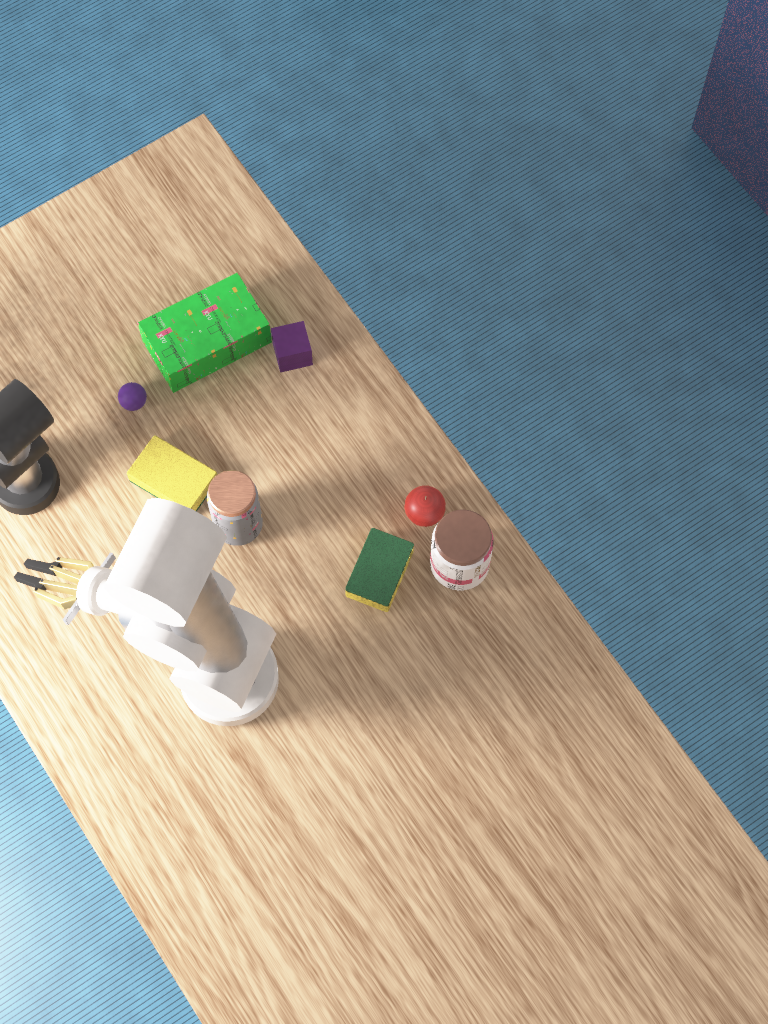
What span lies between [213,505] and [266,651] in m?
0.222

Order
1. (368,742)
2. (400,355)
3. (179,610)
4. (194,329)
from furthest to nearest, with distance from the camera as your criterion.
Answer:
(400,355), (194,329), (368,742), (179,610)

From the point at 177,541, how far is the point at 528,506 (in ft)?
4.927

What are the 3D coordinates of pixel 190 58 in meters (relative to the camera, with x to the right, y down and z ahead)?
(-0.419, -0.982, 3.821)

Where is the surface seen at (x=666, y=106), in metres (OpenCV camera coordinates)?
(0.605, -0.868, 3.779)

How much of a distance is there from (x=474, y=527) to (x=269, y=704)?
0.380 metres

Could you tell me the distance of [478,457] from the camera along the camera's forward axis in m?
3.486

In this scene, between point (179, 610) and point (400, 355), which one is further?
point (400, 355)

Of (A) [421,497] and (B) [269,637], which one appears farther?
(A) [421,497]

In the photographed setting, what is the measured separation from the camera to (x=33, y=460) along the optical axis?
2.471 meters

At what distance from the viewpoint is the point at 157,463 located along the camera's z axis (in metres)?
2.582

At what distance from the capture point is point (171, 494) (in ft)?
8.415

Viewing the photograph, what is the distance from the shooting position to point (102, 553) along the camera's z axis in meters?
2.564

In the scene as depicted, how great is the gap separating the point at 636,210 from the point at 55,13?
4.398 ft

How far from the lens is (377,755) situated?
8.062 ft

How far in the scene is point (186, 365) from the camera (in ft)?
8.539

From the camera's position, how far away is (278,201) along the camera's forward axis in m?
3.693
